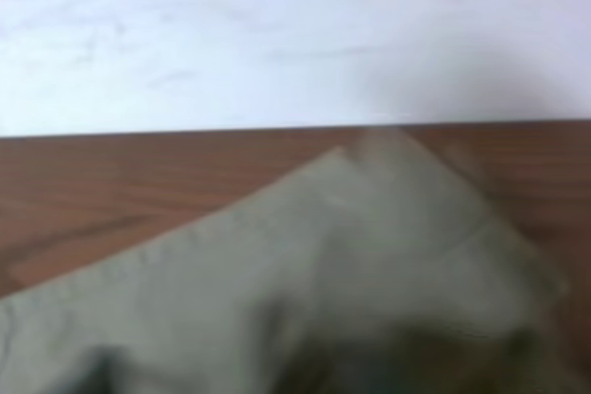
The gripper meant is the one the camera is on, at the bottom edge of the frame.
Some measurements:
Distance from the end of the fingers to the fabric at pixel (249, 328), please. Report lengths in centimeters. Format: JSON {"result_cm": 13.4}
